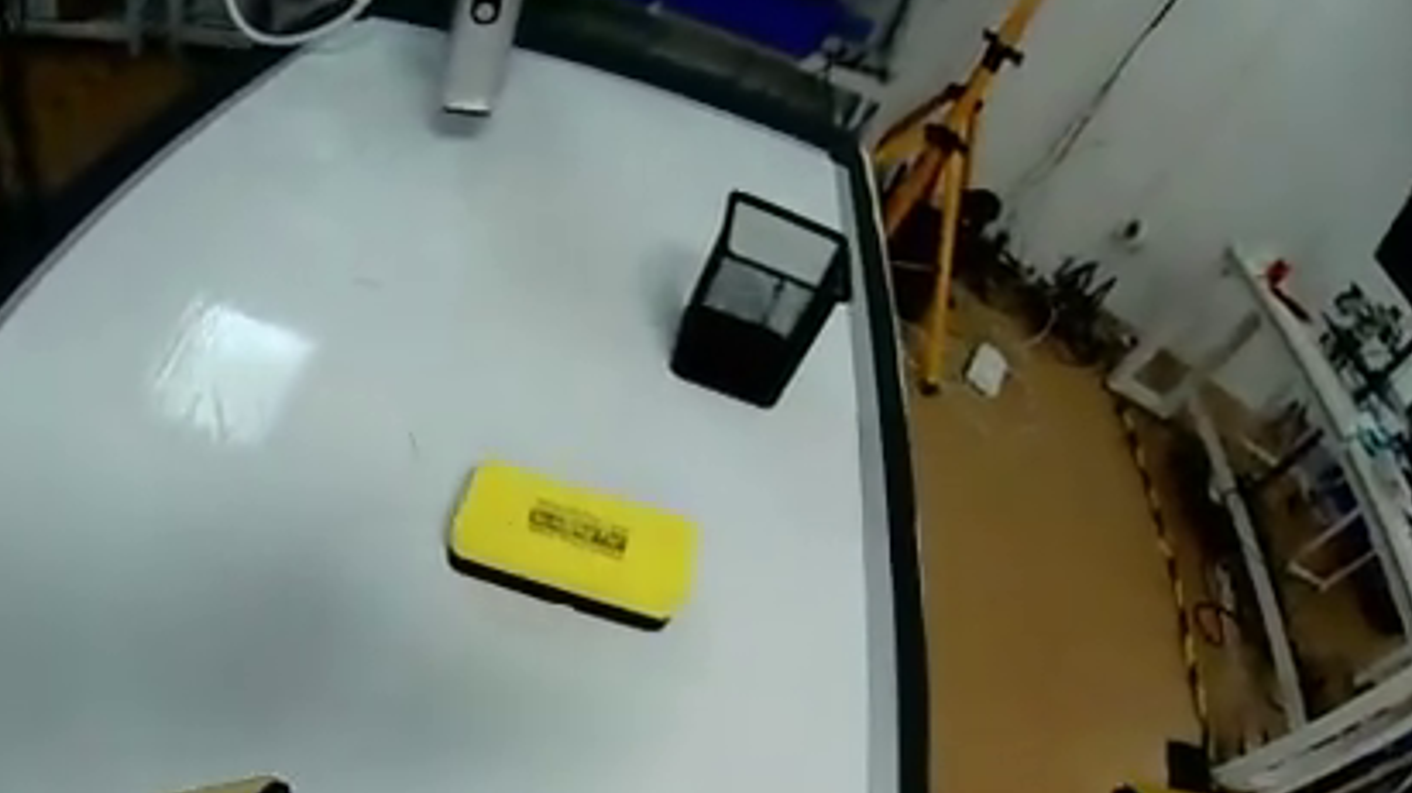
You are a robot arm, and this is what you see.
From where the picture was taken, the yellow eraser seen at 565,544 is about 12.9 inches away.
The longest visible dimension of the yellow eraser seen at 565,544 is 4.5 inches.
